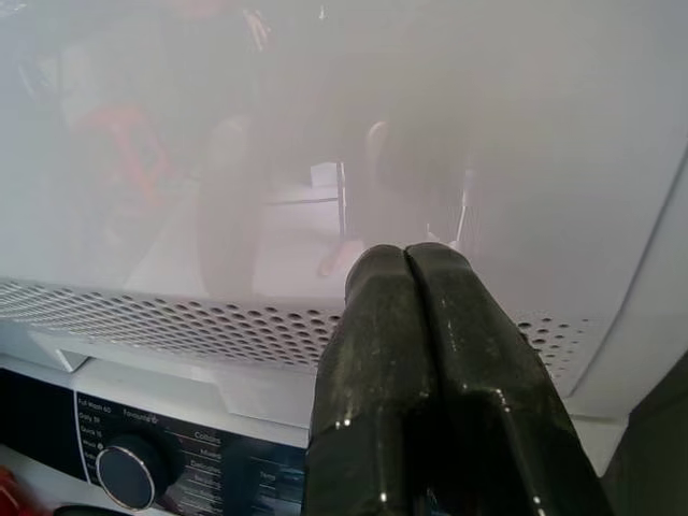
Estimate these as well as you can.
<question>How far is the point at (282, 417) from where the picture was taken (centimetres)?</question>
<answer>24.8</answer>
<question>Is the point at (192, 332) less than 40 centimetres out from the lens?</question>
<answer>Yes.</answer>
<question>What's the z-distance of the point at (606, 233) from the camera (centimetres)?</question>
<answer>11.8</answer>
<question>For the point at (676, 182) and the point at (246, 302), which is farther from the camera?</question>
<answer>point at (246, 302)</answer>
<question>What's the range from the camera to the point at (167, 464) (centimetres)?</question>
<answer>28.8</answer>
